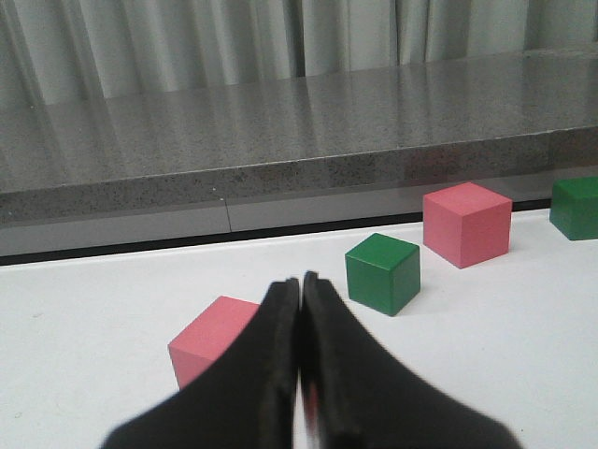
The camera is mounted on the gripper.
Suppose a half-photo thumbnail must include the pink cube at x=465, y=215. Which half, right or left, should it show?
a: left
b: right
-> b
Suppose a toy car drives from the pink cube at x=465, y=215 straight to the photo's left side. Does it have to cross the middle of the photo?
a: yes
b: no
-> a
